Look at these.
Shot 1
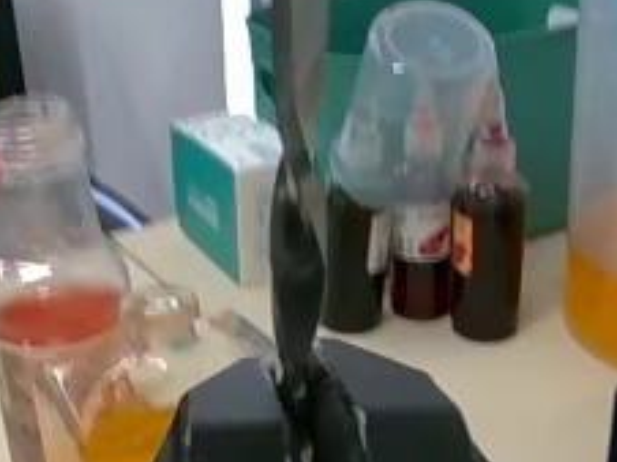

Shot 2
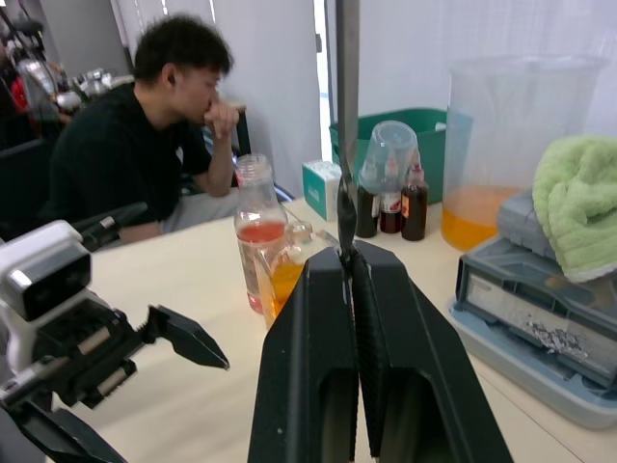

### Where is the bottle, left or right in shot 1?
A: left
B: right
B

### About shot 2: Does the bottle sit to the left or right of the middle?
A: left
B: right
B

